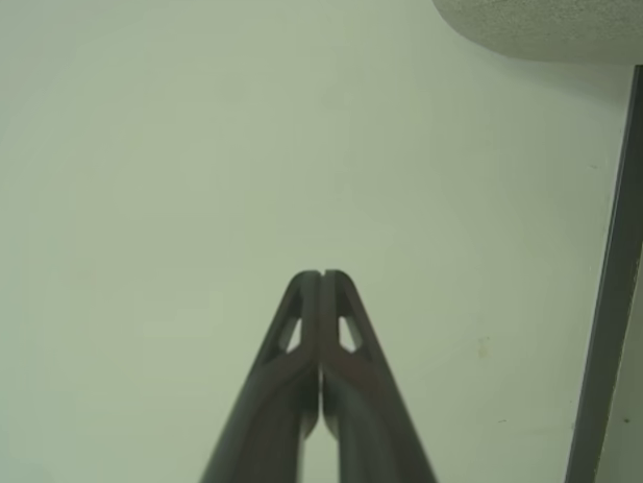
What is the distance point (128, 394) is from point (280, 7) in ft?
1.59

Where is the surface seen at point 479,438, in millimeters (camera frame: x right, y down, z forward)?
(234, 290, 726)

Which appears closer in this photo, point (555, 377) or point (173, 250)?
point (173, 250)

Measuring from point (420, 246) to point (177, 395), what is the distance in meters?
0.36

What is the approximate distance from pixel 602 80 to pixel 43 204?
628 millimetres

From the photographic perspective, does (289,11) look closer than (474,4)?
No

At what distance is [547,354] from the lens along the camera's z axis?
2.259 feet

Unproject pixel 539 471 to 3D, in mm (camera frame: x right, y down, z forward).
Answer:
(341, 358, 760)

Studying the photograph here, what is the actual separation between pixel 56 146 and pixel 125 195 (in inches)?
3.14

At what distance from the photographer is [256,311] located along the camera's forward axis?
2.028 feet

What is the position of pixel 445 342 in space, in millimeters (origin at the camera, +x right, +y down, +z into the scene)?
(165, 134, 664)

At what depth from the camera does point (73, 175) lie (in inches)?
21.42

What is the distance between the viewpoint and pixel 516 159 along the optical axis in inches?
23.23

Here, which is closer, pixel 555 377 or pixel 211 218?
pixel 211 218

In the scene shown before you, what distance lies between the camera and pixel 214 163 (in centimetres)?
55.7

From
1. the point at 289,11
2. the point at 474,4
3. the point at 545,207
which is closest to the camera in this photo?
the point at 474,4

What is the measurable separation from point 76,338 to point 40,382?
0.08 m

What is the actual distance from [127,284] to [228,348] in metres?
0.14

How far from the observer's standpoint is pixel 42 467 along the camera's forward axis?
65.9 centimetres

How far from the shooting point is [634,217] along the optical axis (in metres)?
0.62

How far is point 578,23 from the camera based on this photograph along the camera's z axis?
0.885 feet

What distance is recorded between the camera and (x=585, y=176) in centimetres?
60.7

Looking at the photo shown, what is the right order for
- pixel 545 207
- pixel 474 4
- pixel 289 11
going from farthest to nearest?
pixel 545 207 > pixel 289 11 > pixel 474 4
